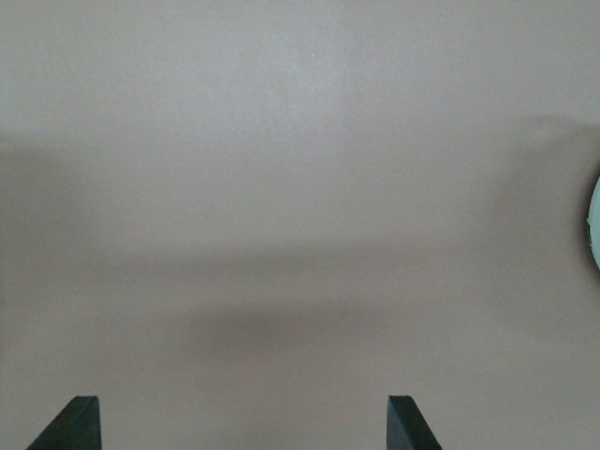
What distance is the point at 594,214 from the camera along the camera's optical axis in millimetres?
569

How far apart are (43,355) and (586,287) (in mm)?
675

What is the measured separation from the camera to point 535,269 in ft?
1.97

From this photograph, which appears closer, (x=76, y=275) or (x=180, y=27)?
(x=180, y=27)

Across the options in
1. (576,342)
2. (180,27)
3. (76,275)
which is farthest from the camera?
(576,342)

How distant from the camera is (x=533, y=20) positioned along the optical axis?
55.2cm

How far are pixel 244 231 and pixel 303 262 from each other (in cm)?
7.9

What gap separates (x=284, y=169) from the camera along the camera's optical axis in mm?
567

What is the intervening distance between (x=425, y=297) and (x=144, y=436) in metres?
0.40

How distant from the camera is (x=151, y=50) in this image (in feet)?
1.77

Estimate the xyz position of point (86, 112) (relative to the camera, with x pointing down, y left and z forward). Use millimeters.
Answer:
(-130, 247, 548)

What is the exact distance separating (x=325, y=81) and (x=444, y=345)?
0.35 metres

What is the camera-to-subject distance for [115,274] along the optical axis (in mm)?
580

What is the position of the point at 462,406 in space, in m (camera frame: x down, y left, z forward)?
(0.229, -0.204, 0.624)

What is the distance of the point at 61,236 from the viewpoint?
1.871 ft

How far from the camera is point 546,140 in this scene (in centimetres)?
57.4

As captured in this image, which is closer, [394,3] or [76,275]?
[394,3]

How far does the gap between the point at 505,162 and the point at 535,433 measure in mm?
348

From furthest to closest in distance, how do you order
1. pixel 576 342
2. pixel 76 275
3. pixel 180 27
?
pixel 576 342, pixel 76 275, pixel 180 27

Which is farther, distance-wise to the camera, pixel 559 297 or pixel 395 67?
pixel 559 297

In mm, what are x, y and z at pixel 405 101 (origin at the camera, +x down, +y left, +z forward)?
(-141, -120, 560)

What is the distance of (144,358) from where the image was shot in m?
0.60

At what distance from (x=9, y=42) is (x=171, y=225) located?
0.28m
